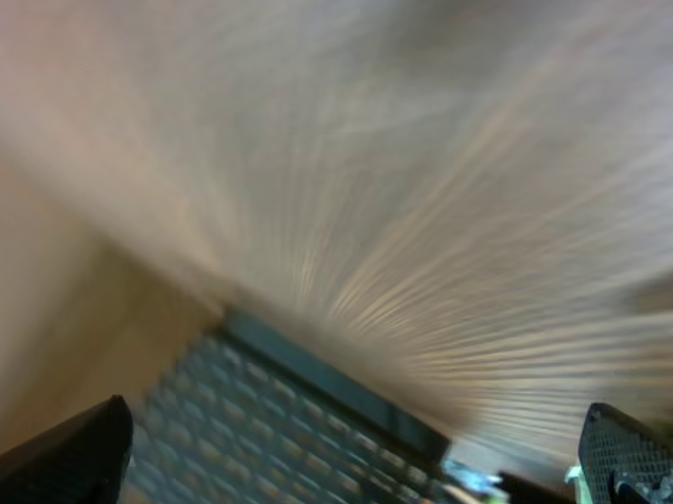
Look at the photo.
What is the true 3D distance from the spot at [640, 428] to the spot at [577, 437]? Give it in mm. 136mm
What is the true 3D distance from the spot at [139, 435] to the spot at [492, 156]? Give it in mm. 521mm
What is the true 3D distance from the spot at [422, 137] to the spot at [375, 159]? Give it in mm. 15mm
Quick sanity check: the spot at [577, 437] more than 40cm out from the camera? nope
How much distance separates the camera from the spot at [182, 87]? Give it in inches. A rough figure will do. 4in
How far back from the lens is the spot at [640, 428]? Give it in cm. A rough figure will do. 8cm
